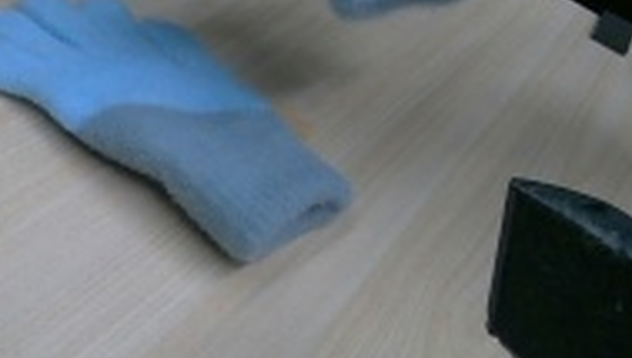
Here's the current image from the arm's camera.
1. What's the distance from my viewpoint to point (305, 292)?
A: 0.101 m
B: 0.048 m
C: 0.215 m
C
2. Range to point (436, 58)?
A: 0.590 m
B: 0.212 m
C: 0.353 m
C
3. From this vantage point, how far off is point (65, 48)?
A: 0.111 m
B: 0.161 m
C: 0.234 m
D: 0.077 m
C
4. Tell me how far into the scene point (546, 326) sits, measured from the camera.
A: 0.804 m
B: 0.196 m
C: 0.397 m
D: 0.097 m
D
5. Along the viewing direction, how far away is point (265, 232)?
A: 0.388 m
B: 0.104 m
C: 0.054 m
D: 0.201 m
D
